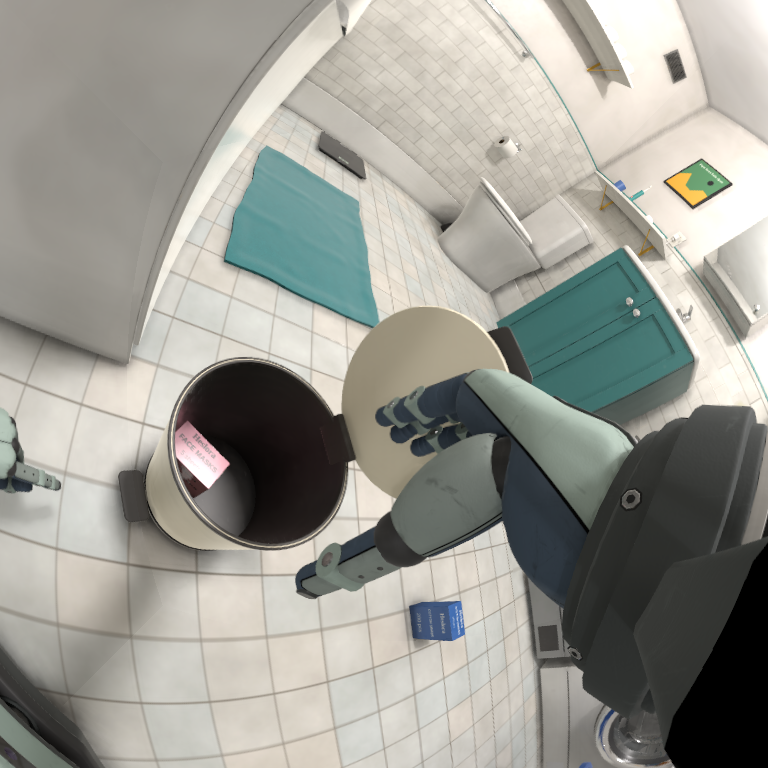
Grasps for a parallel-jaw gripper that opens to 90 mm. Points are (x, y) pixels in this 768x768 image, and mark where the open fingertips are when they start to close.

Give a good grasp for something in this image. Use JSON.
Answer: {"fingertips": [[441, 642], [446, 600]]}

